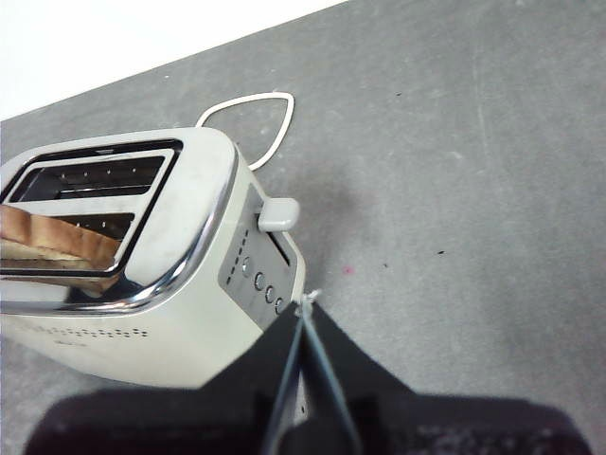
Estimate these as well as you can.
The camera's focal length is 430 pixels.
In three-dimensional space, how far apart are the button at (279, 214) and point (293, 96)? approximately 34 centimetres
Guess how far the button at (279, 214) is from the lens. approximately 31 centimetres
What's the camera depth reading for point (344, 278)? approximately 41 centimetres
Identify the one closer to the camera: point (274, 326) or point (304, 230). point (274, 326)
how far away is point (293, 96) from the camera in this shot approximately 61 centimetres
